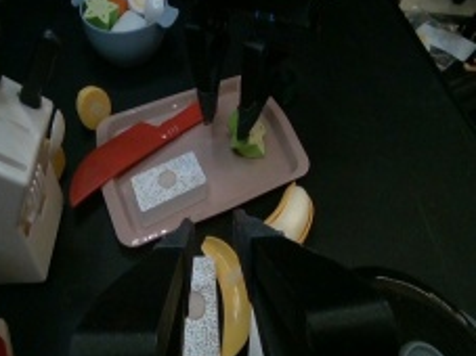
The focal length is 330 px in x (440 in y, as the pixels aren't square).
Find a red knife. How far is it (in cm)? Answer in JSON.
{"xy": [124, 151], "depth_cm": 39.6}
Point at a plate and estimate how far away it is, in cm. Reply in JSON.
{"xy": [233, 181], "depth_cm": 39.1}
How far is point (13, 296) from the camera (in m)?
0.313
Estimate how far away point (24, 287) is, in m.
0.318
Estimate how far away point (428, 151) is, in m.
0.434
